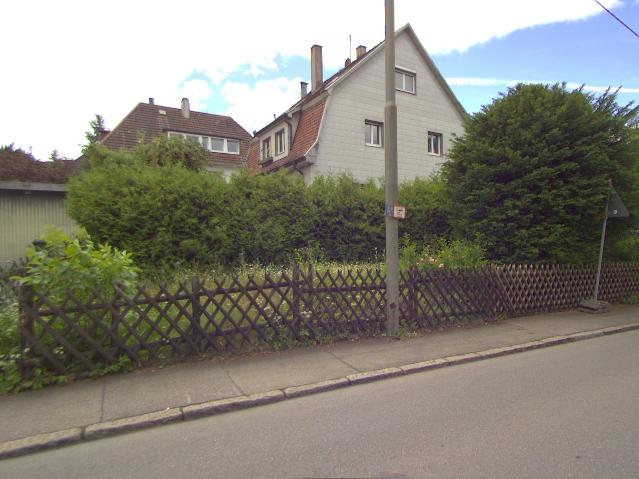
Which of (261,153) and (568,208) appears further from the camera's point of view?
(261,153)

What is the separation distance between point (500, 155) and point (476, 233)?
1962 mm

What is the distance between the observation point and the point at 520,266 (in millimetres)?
8224

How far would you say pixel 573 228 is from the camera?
30.4 ft

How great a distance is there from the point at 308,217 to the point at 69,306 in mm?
6602

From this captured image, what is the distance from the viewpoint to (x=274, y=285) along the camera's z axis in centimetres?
625

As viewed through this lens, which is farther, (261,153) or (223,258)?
(261,153)

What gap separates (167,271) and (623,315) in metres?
9.73

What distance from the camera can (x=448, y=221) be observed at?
419 inches

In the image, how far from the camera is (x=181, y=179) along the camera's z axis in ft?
30.8

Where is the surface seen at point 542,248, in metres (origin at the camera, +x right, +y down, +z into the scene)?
(5.23, 0.21, 9.00)

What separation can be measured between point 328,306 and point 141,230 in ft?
15.2

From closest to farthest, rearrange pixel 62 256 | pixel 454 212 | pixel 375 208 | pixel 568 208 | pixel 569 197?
pixel 62 256, pixel 569 197, pixel 568 208, pixel 454 212, pixel 375 208

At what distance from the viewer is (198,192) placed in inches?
366

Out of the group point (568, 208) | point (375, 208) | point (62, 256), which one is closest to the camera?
point (62, 256)

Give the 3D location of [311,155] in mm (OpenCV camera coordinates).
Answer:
(-331, -3498, 17007)

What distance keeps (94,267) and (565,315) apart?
8.72m

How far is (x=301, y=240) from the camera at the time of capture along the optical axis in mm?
10425

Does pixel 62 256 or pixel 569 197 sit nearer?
pixel 62 256

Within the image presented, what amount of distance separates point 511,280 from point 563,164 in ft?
9.11

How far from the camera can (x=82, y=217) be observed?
826cm

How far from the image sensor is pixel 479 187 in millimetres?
9924

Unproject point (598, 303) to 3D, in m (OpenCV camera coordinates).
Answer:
(6.62, 1.47, 9.02)
